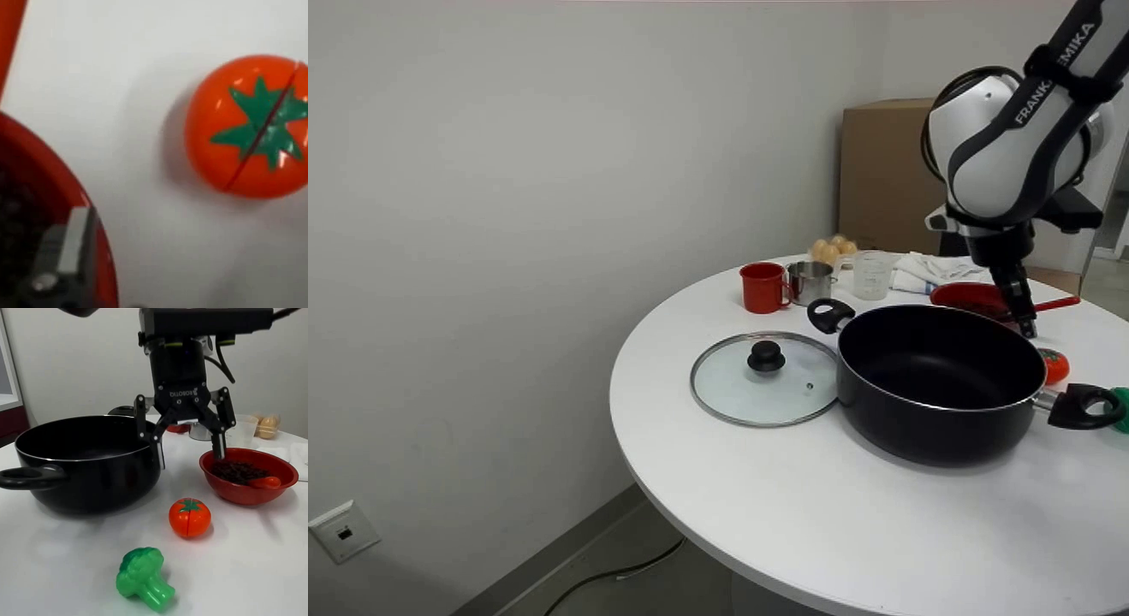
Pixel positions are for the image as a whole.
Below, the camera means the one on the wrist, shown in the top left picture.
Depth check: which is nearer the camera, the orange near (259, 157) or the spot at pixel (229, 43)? I'd say the orange near (259, 157).
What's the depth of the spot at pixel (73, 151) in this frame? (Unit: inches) The depth is 9.9in.
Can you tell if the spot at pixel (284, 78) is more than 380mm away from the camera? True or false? False.
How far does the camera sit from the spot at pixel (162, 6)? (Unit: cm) The spot at pixel (162, 6) sits about 25.5cm away.
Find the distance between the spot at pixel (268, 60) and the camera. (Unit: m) I'd say 0.207m.
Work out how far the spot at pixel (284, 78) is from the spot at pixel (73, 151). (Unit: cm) Just about 10.3cm.
